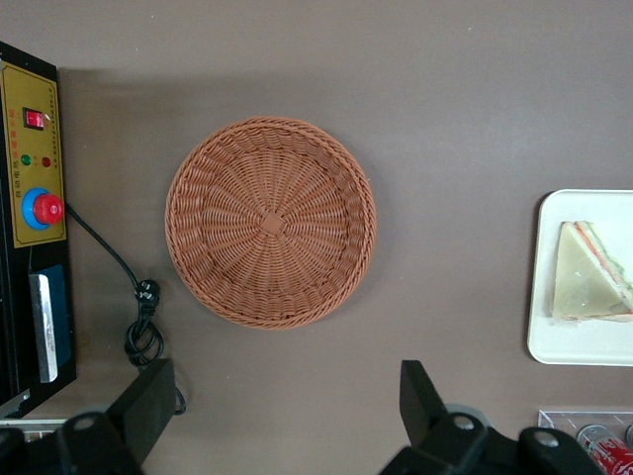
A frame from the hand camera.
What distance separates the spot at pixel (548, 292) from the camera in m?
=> 0.574
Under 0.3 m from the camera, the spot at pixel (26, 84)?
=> nope
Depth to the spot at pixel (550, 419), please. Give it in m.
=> 0.603
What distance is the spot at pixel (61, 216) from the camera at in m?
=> 0.560
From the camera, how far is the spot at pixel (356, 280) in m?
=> 0.531
